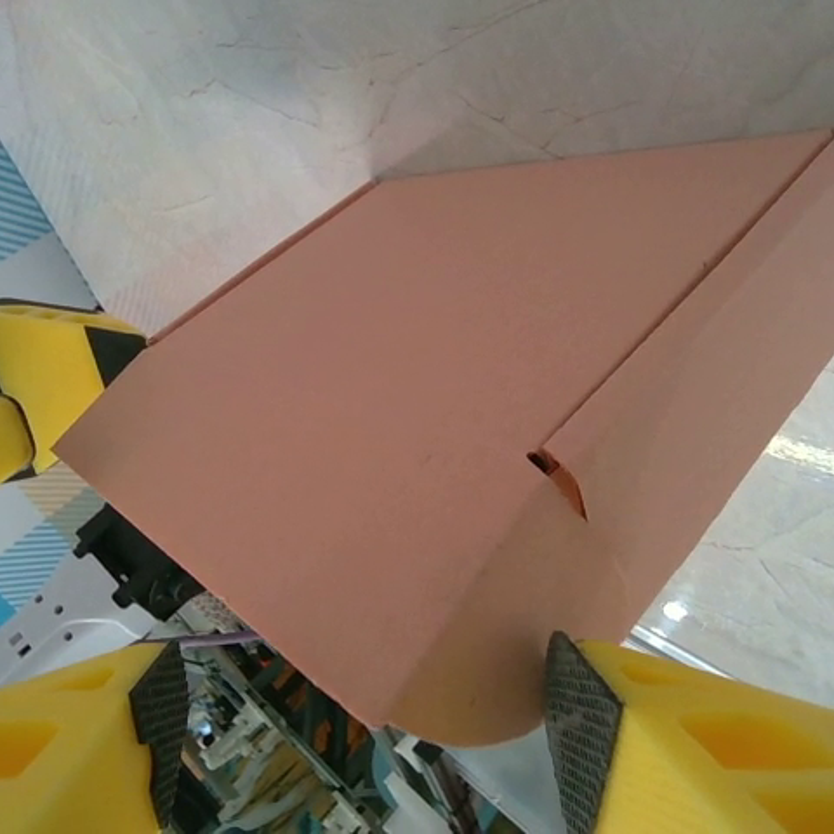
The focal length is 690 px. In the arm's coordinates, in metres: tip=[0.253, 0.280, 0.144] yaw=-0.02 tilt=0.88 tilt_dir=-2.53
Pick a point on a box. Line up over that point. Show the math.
Box: pixel (416, 452)
Spot straight below the gripper: (364, 676)
Offset right in the picture ≈ -0.019 m (measured in the arm's xy plane; from this camera angle, the point appears right of the landing spot)
Offset up in the picture ≈ 0.001 m
Picture right, in the arm's axes = (cos(yaw), sin(yaw)) = (cos(-0.02), sin(-0.02)) = (1.000, -0.020)
Picture up, in the arm's axes = (-sin(yaw), cos(yaw)) = (0.020, 1.000)
Move = offset right × picture right + offset up × picture up = -0.019 × (1.000, -0.020) + 0.001 × (0.020, 1.000) = (-0.019, 0.001) m
New position = tip + move = (0.253, 0.280) + (-0.019, 0.001) = (0.234, 0.281) m
Length of the move = √((-0.019)² + 0.001²) = 0.019 m
Lined up before the move (within 0.02 m)? 0.019 < 0.02, so yes
